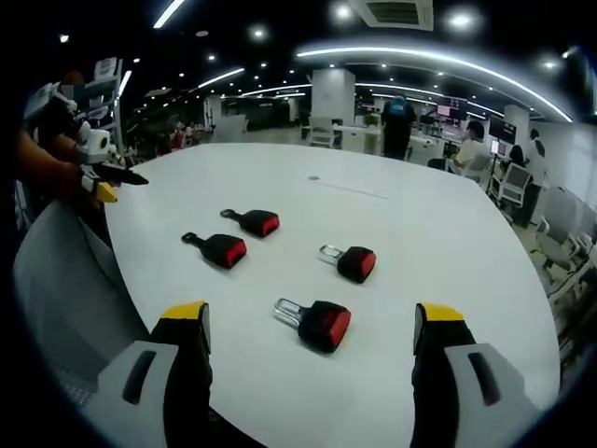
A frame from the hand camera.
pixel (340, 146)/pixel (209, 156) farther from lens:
pixel (340, 146)
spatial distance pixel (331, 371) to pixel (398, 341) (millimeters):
89
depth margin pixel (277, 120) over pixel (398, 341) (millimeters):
4826
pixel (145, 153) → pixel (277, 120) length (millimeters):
3601
